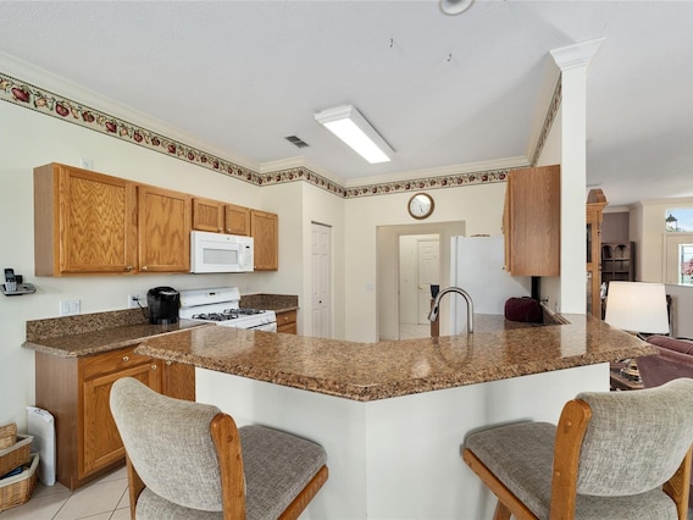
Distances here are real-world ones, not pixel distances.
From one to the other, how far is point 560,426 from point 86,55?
2.95 m

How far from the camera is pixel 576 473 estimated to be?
2.19 feet

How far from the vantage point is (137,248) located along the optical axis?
2494 millimetres

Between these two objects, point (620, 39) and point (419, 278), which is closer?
point (620, 39)

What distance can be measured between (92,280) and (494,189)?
4.19 meters

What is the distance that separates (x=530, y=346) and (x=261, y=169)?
374 centimetres

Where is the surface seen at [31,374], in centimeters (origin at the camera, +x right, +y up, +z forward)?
(-207, -75, 213)

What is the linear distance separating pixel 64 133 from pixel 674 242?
9.14 m

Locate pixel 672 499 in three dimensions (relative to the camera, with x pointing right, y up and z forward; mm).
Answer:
(851, -624, 803)

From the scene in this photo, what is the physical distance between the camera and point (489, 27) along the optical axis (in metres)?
1.70

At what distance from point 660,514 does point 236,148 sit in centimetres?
388

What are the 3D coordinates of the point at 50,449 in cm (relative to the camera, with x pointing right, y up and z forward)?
(-180, -116, 198)

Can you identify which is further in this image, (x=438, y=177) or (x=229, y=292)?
(x=438, y=177)

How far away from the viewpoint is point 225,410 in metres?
1.28

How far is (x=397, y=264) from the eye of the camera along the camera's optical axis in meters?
5.72

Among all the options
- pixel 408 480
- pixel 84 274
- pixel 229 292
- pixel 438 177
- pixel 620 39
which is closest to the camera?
pixel 408 480

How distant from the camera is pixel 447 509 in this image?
1.07 m

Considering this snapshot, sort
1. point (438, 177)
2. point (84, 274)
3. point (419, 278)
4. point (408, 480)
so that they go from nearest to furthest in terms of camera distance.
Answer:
1. point (408, 480)
2. point (84, 274)
3. point (438, 177)
4. point (419, 278)

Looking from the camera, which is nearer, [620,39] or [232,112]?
[620,39]

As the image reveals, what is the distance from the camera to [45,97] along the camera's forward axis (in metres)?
2.23

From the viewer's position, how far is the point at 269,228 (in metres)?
3.86

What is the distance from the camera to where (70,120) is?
236cm

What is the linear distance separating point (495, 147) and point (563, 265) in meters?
2.06
